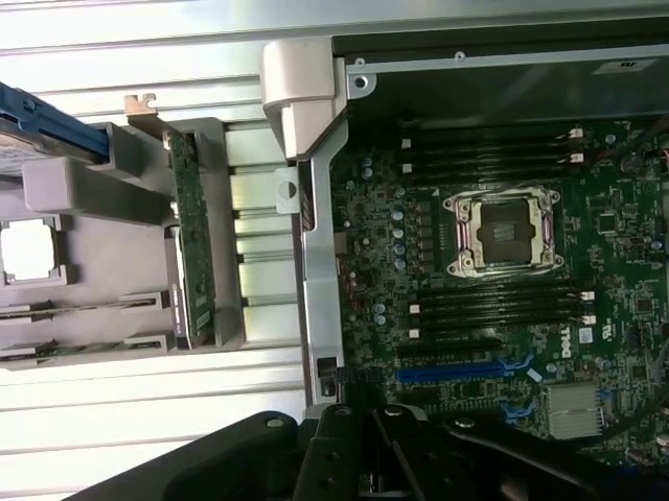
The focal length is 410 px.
The surface at x=50, y=319 is how far from the surface at x=435, y=17?
437 millimetres
In this picture, how far from the camera is the surface at x=435, y=17?
366 millimetres
Does the surface at x=369, y=212 fall at a range of less than 800 millimetres from the camera?
yes
How far is the surface at x=50, y=319 from me, looking through this camera?
362 millimetres
